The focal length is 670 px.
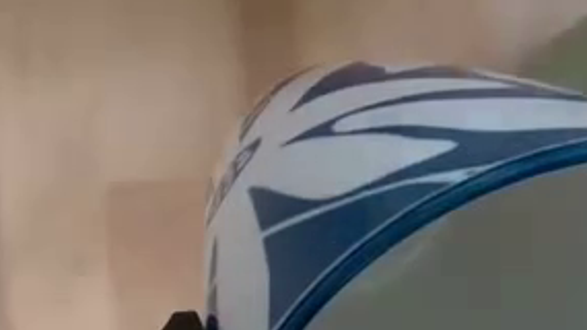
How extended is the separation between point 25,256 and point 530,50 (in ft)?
0.853

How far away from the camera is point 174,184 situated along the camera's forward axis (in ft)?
0.983

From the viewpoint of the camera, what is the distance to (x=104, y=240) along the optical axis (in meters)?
0.290

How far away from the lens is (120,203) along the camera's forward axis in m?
0.292

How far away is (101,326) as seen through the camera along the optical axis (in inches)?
11.35

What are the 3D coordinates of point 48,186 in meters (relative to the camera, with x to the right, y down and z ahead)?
(-0.109, 0.009, 0.283)

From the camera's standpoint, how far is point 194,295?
0.990 feet

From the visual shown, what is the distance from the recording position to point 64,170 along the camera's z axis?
0.286m

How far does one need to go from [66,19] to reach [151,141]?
6.6cm

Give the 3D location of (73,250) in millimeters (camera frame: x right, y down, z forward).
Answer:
(-99, 38, 286)

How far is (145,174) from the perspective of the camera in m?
0.296

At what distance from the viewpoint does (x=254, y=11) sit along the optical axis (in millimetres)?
313

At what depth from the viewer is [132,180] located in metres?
0.294

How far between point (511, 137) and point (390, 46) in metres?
0.253

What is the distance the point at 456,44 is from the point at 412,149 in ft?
0.864

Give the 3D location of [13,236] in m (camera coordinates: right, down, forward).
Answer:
(-0.124, 0.031, 0.278)

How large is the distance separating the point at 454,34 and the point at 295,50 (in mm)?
78
